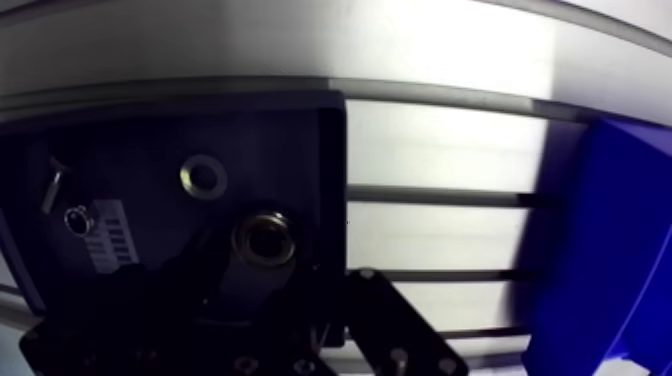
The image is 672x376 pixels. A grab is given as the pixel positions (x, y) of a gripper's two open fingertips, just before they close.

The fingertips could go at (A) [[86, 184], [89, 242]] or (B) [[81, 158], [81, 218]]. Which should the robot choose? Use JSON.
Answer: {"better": "A", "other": "finger_hits_object"}

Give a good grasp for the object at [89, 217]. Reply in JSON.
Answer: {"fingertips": [[63, 240], [114, 183]]}

